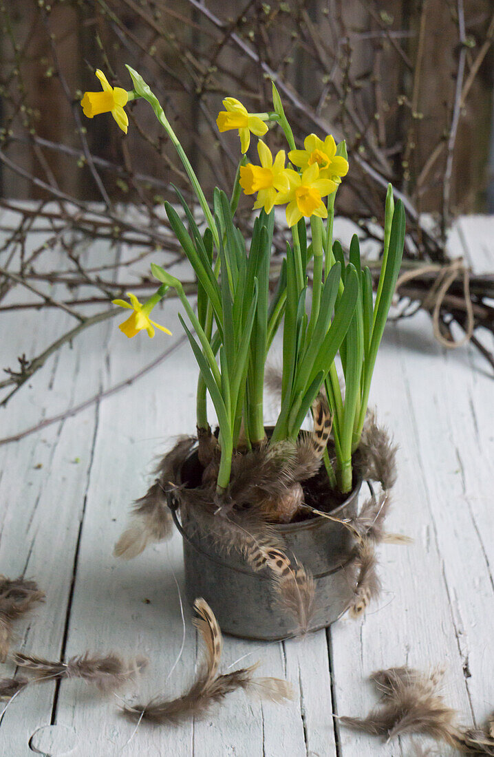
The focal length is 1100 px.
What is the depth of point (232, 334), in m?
0.625
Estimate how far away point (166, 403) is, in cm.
94.7
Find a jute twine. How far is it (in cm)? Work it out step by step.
Location: (441, 294)
Edges: (433, 264), (461, 346)
Size in pixels = √((461 - 433)² + (346 - 264)²) = 87 px
Real size ≈ 7.8 cm
Distance = focal length · real size / size in pixels = 1100 · 7.8 / 87 = 98.6 cm
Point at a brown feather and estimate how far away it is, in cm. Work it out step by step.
Location: (206, 682)
Edges: (134, 720), (256, 665)
Size in pixels = √((256 - 134)² + (720 - 665)²) = 134 px
Real size ≈ 7.9 cm
Distance = focal length · real size / size in pixels = 1100 · 7.9 / 134 = 64.9 cm
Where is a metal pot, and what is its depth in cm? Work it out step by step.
Location: (256, 590)
Edges: (186, 582), (352, 562)
Size in pixels = √((352 - 186)² + (582 - 562)²) = 167 px
Real size ≈ 10.3 cm
Distance = focal length · real size / size in pixels = 1100 · 10.3 / 167 = 67.8 cm
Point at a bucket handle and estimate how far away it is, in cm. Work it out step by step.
Location: (221, 562)
Edges: (173, 521), (331, 574)
Size in pixels = √((331 - 173)² + (574 - 521)²) = 167 px
Real size ≈ 10.4 cm
Distance = focal length · real size / size in pixels = 1100 · 10.4 / 167 = 68.5 cm
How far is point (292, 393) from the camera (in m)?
0.653
